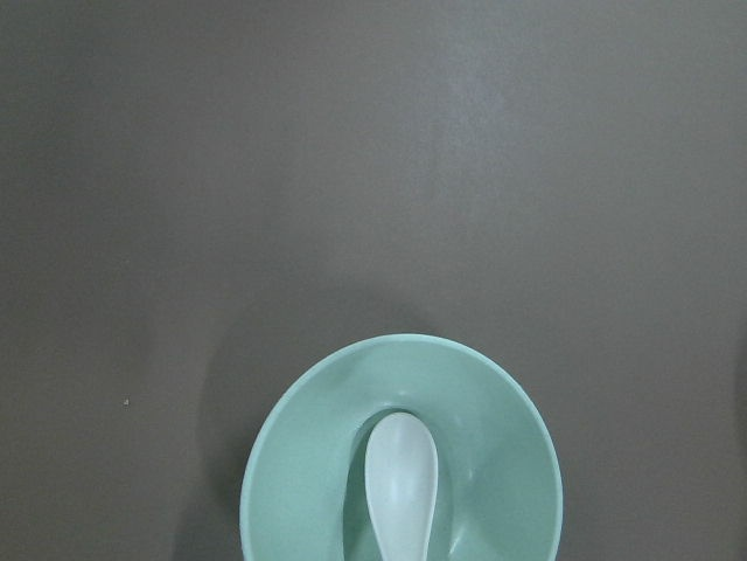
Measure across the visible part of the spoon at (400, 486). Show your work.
True span ~ 3.4 cm
Edges: (365, 486), (437, 486)
Span in the image = 437 - 365 = 72 px
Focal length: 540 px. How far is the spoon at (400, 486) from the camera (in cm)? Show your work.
Depth = focal length * true span / span in the image = 540 * 3.4 / 72 = 25.5 cm
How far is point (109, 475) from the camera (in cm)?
24.4
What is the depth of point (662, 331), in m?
0.325
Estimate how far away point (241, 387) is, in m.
0.263
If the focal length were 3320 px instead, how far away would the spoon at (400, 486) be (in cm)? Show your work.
Depth = focal length * true span / span in the image = 3320 * 3.4 / 72 = 156.8 cm
